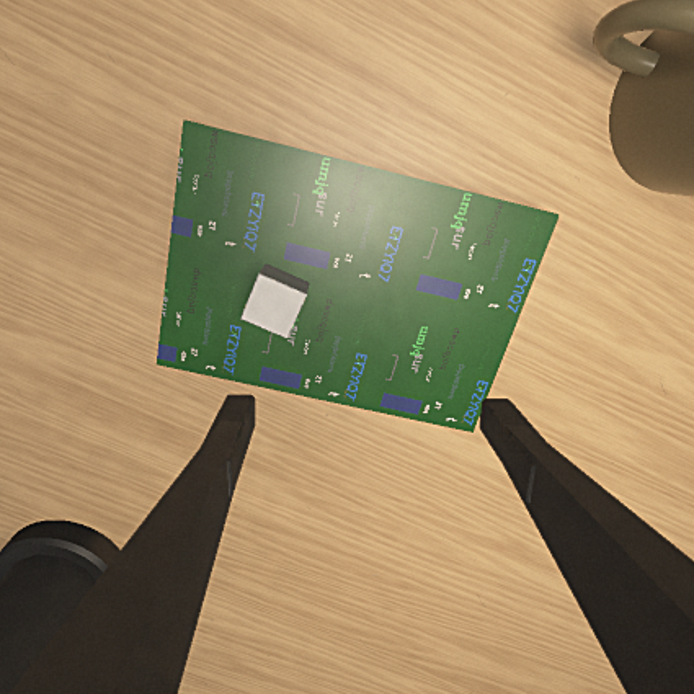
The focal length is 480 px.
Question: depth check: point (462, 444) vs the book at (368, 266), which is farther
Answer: point (462, 444)

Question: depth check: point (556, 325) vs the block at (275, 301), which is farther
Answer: point (556, 325)

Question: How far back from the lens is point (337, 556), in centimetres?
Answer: 34.2 centimetres

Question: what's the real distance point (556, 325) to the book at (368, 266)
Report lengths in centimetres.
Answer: 12.0 centimetres

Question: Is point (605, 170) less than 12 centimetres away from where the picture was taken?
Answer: no

